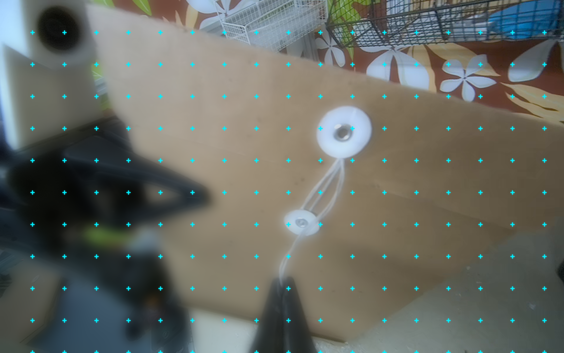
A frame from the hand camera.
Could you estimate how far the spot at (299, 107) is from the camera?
approximately 8.4 centimeters
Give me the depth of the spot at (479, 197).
approximately 8.4 centimeters
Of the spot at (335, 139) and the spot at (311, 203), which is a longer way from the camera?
the spot at (311, 203)
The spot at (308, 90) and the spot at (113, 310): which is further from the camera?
the spot at (113, 310)
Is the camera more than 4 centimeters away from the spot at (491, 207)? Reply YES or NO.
YES
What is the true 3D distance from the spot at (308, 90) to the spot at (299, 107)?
approximately 0.7 centimeters
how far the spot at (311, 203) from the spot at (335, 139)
approximately 4.1 centimeters
